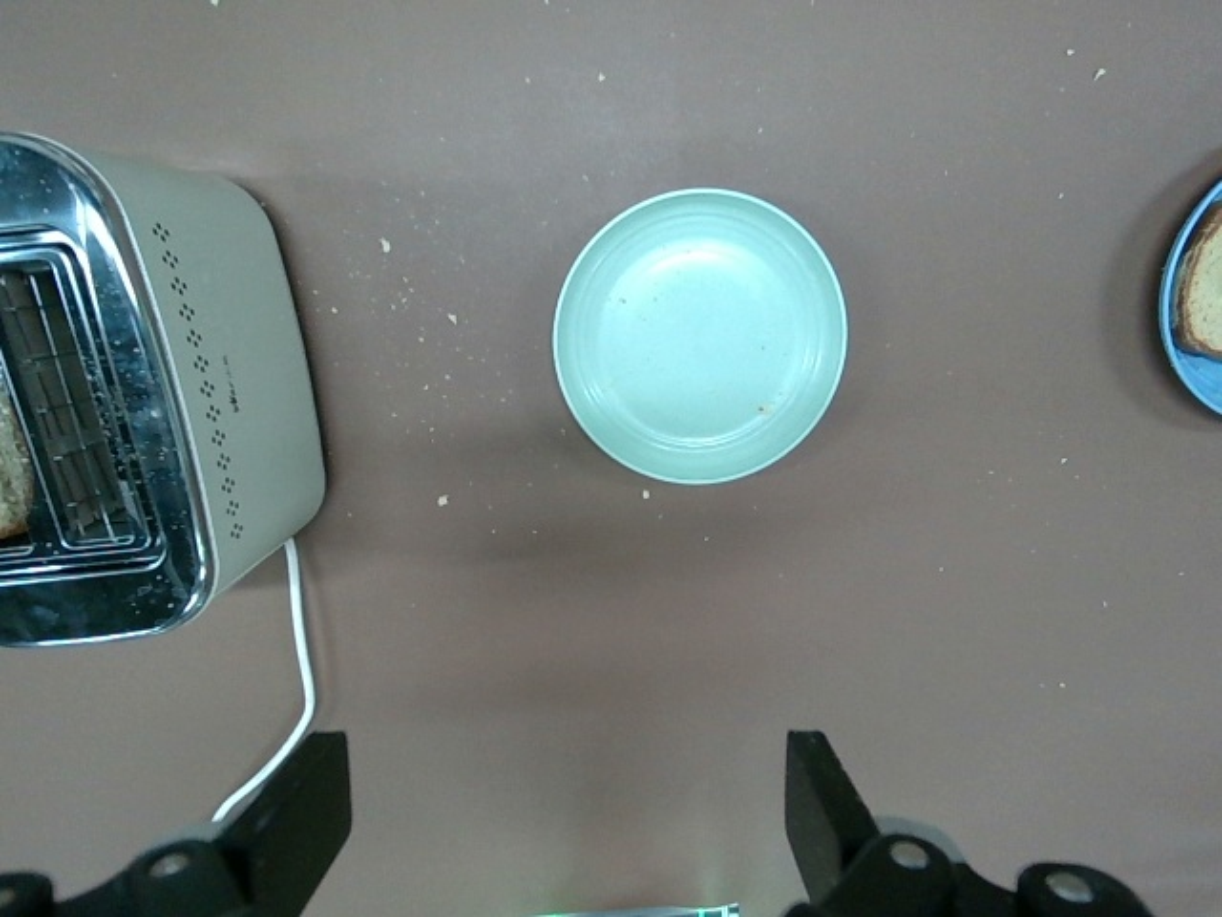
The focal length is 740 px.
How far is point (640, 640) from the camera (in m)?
0.585
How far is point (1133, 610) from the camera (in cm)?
57.9
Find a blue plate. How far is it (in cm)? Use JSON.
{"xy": [1190, 371], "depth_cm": 51.0}
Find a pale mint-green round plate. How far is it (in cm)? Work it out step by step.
Location: (701, 329)
Edge pixels: (554, 336), (846, 336)
Size in the image = 846 − 554 = 292 px
True size ≈ 19.8 cm
Distance = focal length × true size ÷ size in the image = 740 × 19.8 ÷ 292 = 50.2 cm
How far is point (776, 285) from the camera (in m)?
0.504
